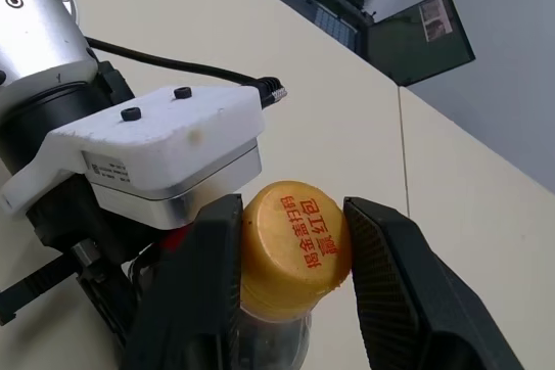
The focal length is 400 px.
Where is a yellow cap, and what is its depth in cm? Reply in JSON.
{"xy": [294, 230], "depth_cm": 9.0}
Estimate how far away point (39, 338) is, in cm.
18.6
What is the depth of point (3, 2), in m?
0.15
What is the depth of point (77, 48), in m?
0.16
